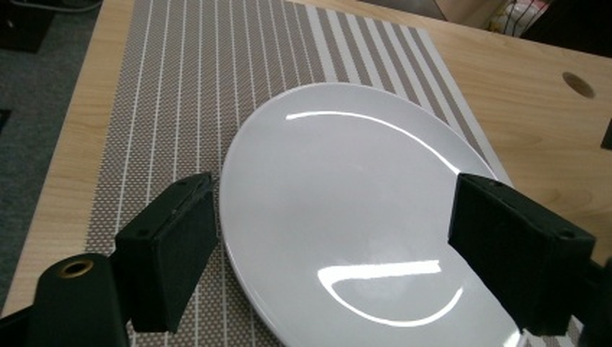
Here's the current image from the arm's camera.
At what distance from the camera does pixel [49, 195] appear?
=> Pixel [49, 195] sits about 153 millimeters away.
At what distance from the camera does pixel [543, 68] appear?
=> I'd estimate 409 millimeters.
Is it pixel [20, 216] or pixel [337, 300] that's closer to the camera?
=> Pixel [337, 300] sits closer.
